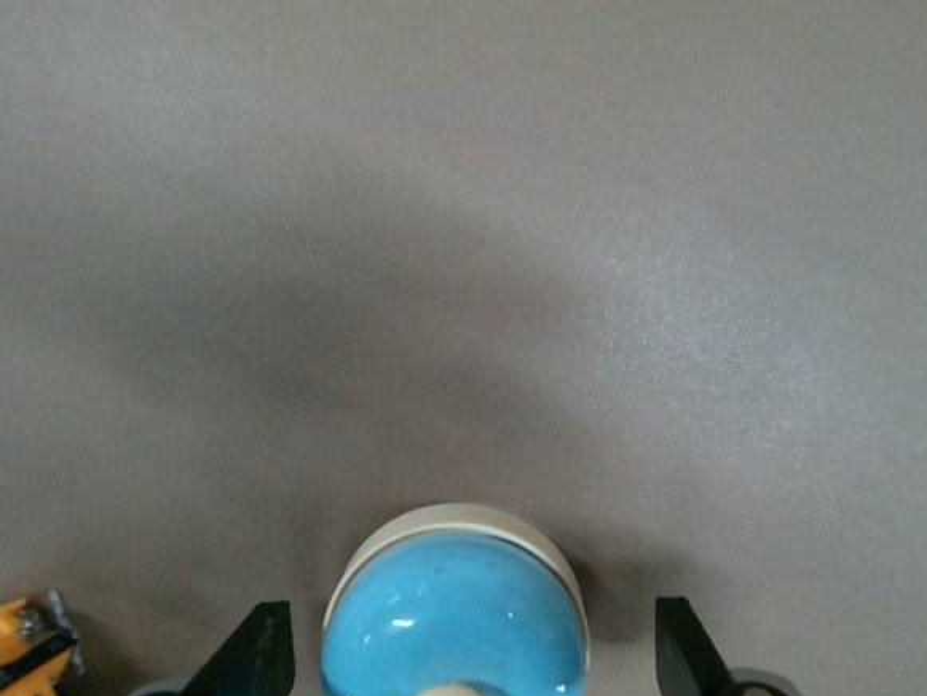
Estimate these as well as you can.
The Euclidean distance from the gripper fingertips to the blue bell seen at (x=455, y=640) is 0.046 metres.
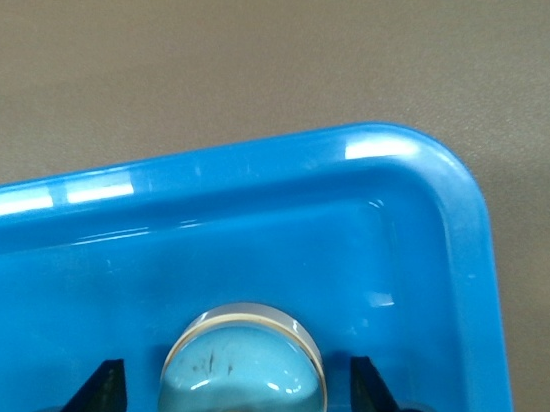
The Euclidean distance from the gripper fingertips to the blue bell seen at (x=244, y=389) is 0.043 metres.
